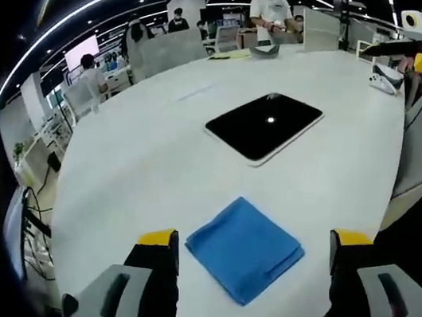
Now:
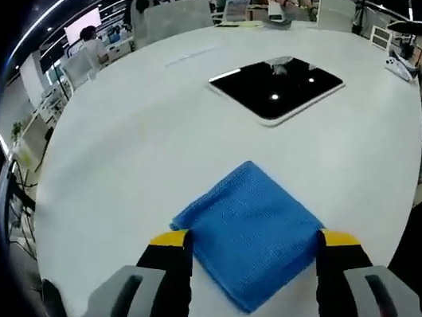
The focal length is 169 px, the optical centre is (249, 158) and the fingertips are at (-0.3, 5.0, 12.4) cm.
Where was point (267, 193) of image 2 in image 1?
[255, 222]
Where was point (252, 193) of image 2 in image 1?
[243, 222]
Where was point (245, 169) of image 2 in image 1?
[238, 204]
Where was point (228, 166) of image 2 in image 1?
[223, 202]
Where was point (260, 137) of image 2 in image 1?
[249, 176]
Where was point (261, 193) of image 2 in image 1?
[251, 222]
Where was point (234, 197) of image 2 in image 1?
[229, 225]
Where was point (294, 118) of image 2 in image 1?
[277, 155]
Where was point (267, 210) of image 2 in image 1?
[254, 232]
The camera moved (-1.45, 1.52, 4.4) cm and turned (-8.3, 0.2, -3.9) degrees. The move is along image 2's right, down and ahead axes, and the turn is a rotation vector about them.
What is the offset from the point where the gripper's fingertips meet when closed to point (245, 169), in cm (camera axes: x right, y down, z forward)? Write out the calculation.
Match in image 1: (238, 204)
Lens distortion: small
Without the rotation = (238, 204) rotated by (8.3, -0.2, 3.9) degrees = (236, 178)
Parallax in x = 236 - 245 = -9 px, too small to triangulate
Depth by eye ≈ 15.3 cm
Right of the camera = (x - centre x) × depth / focal length = (245 - 249) × 15.3 / 169 = -0.4 cm
Down from the camera = (y - centre y) × depth / focal length = (169 - 158) × 15.3 / 169 = 1.0 cm
From the fingertips = (right, down, depth) - fingertips = (-0.4, 1.0, 15.3) - (-0.3, 5.0, 12.4) = (-0.1, -4.0, 2.9) cm
Between the fingers? no
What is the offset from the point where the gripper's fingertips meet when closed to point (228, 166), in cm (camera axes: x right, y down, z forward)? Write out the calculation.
Match in image 1: (223, 202)
Lens distortion: small
Without the rotation = (223, 202) rotated by (8.3, -0.2, 3.9) degrees = (221, 175)
Parallax in y = 175 - 166 = 9 px, too small to triangulate
Depth by eye ≈ 17.0 cm
Right of the camera = (x - centre x) × depth / focal length = (228 - 249) × 17.0 / 169 = -2.1 cm
Down from the camera = (y - centre y) × depth / focal length = (166 - 158) × 17.0 / 169 = 0.8 cm
From the fingertips = (right, down, depth) - fingertips = (-2.1, 0.8, 17.0) - (-0.3, 5.0, 12.4) = (-1.8, -4.2, 4.6) cm
Between the fingers? no
